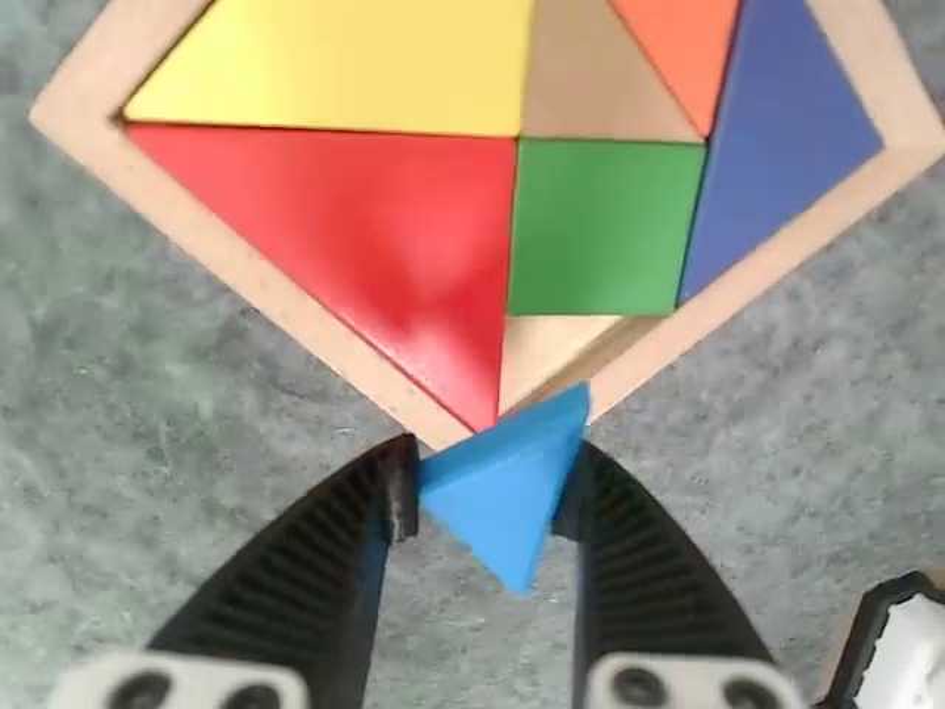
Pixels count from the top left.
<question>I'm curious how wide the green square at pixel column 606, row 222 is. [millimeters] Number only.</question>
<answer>35</answer>
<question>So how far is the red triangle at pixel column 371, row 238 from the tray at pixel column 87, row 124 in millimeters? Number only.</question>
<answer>52</answer>
